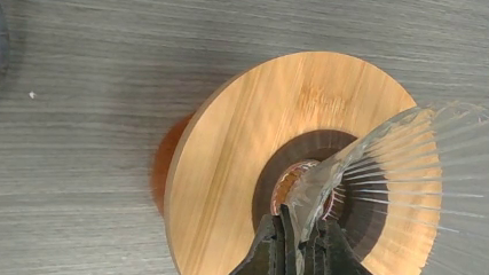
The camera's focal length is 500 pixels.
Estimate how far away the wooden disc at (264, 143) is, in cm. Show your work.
True span ~ 9.8 cm
Edges: (167, 232), (359, 58)
Span in the image = sqrt((359 - 167)**2 + (232 - 58)**2) = 259 px
Distance from the camera = focal length * true span / span in the image = 500 * 9.8 / 259 = 18.9 cm
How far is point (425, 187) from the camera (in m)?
0.203
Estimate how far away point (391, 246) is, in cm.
21.3
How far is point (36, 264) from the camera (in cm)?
27.8
